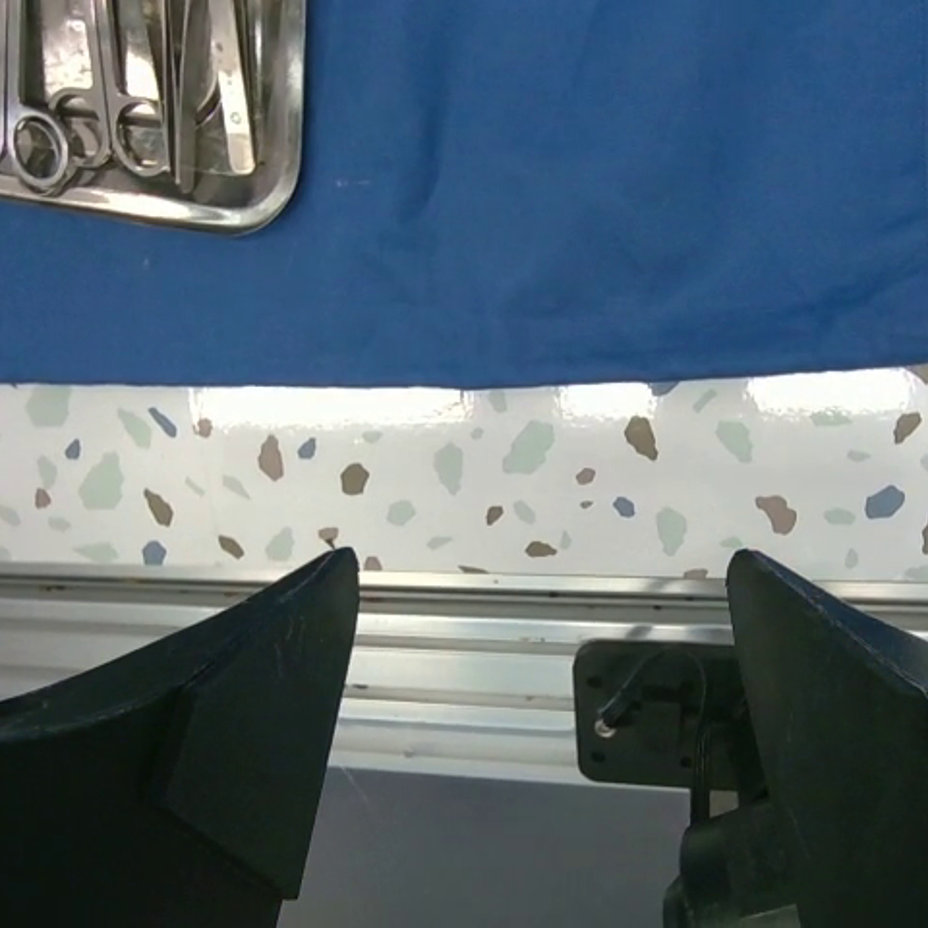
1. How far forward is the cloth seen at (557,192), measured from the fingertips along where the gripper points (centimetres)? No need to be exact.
17 cm from the fingertips.
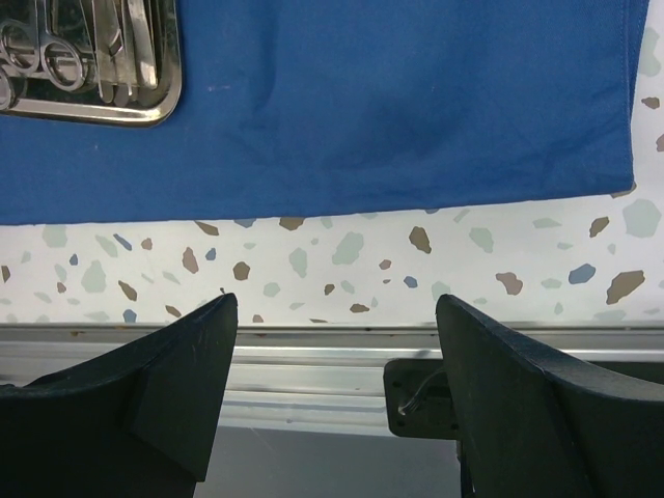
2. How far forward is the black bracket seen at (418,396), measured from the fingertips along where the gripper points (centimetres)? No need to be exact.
3 cm from the fingertips.
